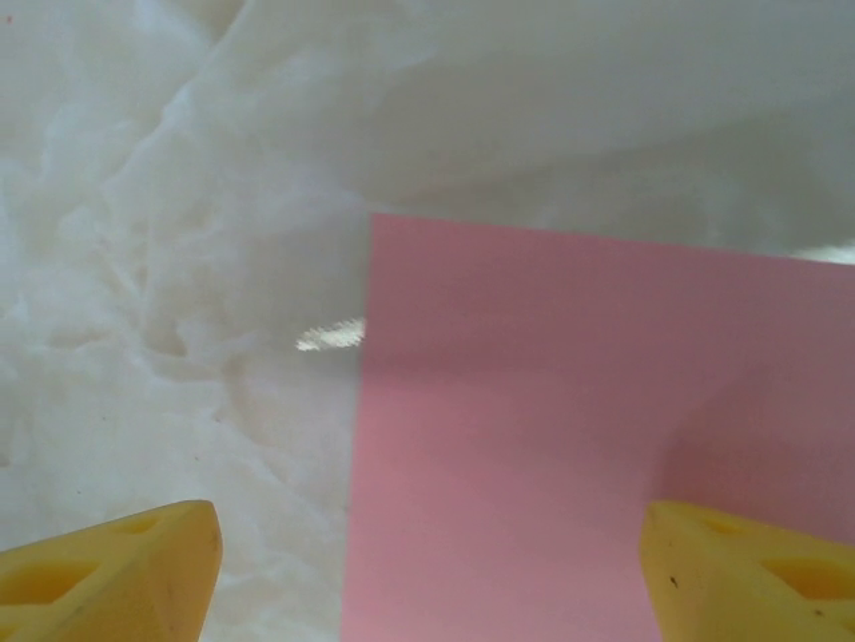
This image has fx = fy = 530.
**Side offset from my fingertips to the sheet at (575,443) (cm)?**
Right by 2.9 centimeters

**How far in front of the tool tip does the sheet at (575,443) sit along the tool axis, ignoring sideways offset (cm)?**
About 1.5 centimeters

